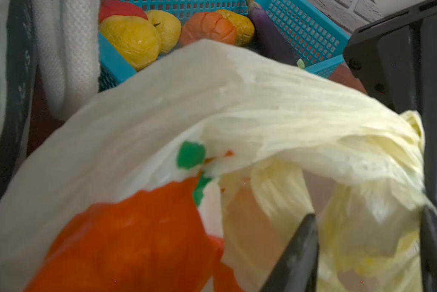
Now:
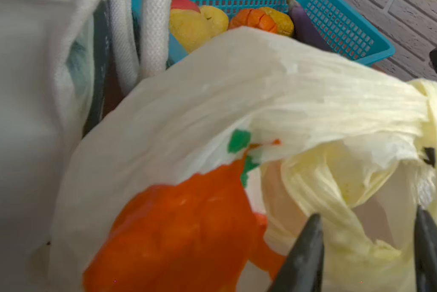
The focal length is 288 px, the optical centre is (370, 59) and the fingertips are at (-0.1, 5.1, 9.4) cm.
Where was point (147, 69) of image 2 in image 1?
[74, 87]
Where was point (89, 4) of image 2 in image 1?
out of view
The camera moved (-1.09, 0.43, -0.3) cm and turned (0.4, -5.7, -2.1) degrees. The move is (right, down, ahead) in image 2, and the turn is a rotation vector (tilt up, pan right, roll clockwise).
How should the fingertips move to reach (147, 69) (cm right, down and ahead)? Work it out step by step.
Same point in image 1: (74, 87)
Lens distortion: small
Without the rotation = (74, 87) rotated by (-0.4, 5.7, 2.1) degrees = (127, 77)
Parallax in x = 127 - 147 = -20 px
Pixels from centre = 127 - 370 = -243 px
Depth = (focal length * move right - pixels from centre * move ahead) / parallax = (288 * (-1.09) - (-243) * (-0.3)) / (-20) = (-313.92 - 72.9) / (-20) = -386.82 / (-20) = 19.3 cm
Right of the camera = (x - centre x) * depth / focal length = (147 - 370) * 19.3 / 288 = -14.9 cm
Down from the camera = (y - centre y) * depth / focal length = (69 - 59) * 19.3 / 288 = 0.7 cm
Offset = (right, down, depth) - fingertips = (-14.9, 0.7, 19.3) - (-0.1, 5.1, 9.4) = (-14.8, -4.4, 9.9) cm
If I closed now, would that point be between the fingertips? no
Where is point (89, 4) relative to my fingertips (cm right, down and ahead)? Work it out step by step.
Same point in image 1: out of view, so can't triangulate
Estimated depth ≈ 10.9 cm
Right of the camera = (x - centre x) * depth / focal length = (89 - 370) * 10.9 / 288 = -10.6 cm
Down from the camera = (y - centre y) * depth / focal length = (4 - 59) * 10.9 / 288 = -2.1 cm
Offset = (right, down, depth) - fingertips = (-10.6, -2.1, 10.9) - (-0.1, 5.1, 9.4) = (-10.5, -7.2, 1.5) cm
If I closed now, would that point be between the fingertips? no
